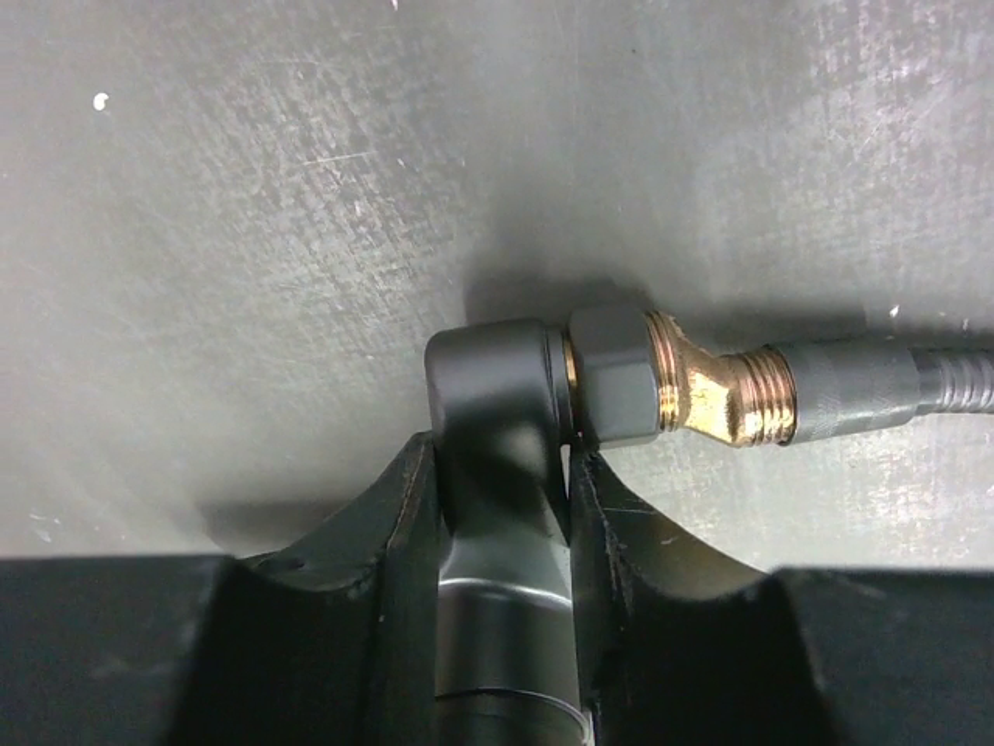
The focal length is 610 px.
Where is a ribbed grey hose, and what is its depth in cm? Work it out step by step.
Pixel: (954, 376)
Endpoints: (952, 352), (952, 412)
Apparent span = 412 - 352 = 60 px
Actual span ≈ 1.3 cm
Distance = focal length · actual span / apparent span = 610 · 1.3 / 60 = 13.2 cm
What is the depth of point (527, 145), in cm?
11.6
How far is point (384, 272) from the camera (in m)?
0.136
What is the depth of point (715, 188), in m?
0.118
